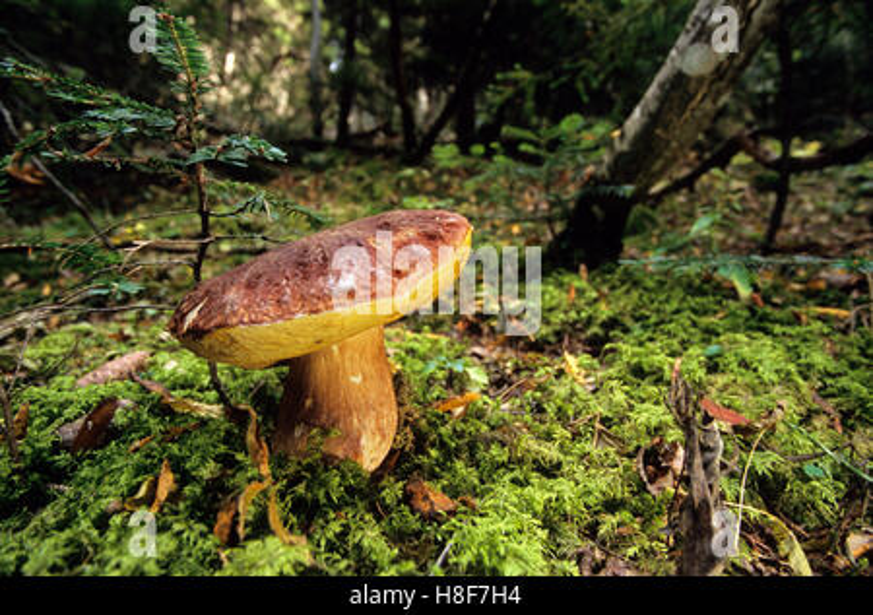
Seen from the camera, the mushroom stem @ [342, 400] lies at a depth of nine inches.
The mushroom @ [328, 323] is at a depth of seven inches.
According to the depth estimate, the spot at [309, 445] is eight inches from the camera.
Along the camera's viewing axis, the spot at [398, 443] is nine inches out.
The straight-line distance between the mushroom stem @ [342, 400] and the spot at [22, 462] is six inches.
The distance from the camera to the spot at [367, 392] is nine inches.
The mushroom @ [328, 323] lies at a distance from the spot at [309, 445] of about three inches.
